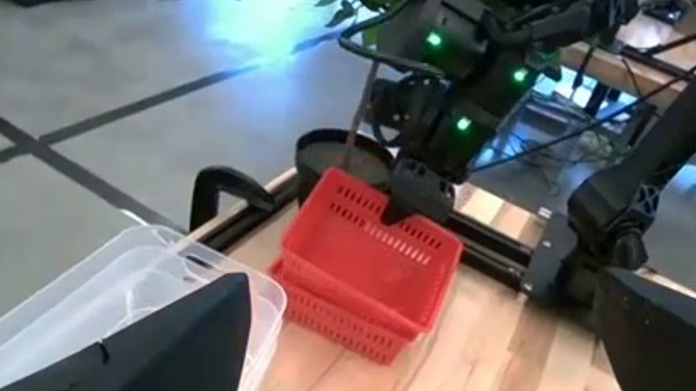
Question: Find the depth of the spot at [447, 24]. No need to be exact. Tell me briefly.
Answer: Depth: 40 centimeters.

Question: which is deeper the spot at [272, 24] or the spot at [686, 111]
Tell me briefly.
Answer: the spot at [272, 24]

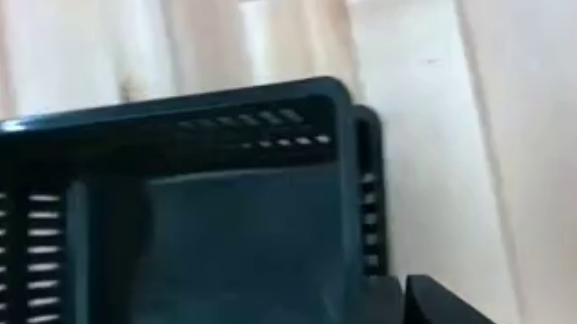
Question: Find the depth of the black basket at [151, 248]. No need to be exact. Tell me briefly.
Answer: Depth: 25 centimeters.

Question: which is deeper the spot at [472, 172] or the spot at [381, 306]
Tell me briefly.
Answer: the spot at [472, 172]

